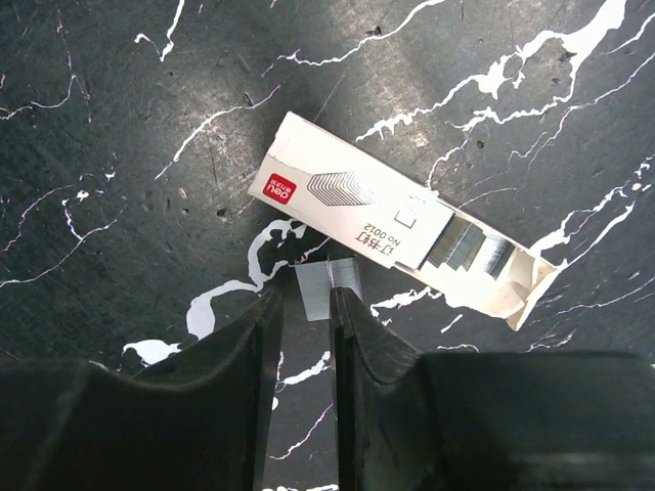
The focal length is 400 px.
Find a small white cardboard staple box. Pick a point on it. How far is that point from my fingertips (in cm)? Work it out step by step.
Where the fingertips would meet: pixel (306, 294), depth ≈ 14.9 cm
Small white cardboard staple box: pixel (319, 179), depth ≈ 12.1 cm
Forward = object depth - fingertip depth = 12.1 - 14.9 = -2.8 cm
Right of the fingertips ≈ 0.6 cm
Down from the fingertips ≈ -3.8 cm
Straight-line distance = √(forward² + right² + down²) = √((-2.8)² + 0.6² + (-3.8)²) = 4.8 cm
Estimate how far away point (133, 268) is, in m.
0.154
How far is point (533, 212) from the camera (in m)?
0.148
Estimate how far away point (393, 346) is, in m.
0.088
